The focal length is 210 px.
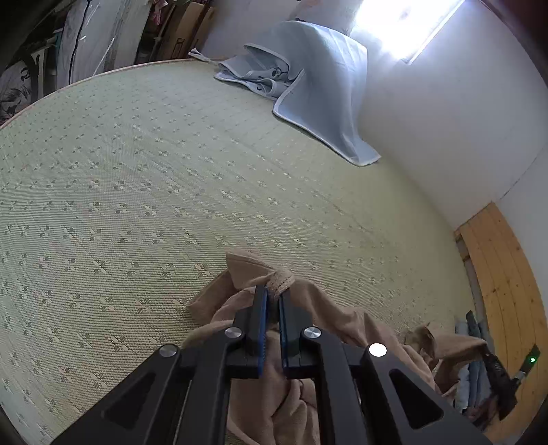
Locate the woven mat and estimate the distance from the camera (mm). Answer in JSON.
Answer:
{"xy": [171, 188], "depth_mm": 255}

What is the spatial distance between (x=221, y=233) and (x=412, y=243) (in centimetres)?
55.3

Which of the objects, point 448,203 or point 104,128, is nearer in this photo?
point 104,128

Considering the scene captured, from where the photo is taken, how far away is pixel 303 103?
66.1 cm

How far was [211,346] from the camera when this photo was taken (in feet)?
0.22

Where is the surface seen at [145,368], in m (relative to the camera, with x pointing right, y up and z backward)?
(-0.042, -0.045, -0.051)

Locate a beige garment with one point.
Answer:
(329, 318)

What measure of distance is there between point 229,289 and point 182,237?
0.08 metres

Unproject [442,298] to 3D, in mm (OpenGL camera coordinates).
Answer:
(535, -195, -469)

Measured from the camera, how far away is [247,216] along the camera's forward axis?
0.29 metres

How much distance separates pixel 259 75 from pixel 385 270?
2.570ft

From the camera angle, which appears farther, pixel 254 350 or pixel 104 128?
pixel 104 128

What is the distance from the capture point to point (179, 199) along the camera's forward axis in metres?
0.25

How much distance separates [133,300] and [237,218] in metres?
0.17

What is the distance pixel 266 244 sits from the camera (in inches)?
10.88

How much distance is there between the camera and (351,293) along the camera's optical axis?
0.958ft

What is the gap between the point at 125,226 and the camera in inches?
7.73

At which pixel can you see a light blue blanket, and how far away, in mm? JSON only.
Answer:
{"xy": [308, 79], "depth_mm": 662}

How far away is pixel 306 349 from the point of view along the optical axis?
0.231 ft

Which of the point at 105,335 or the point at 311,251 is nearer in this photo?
the point at 105,335
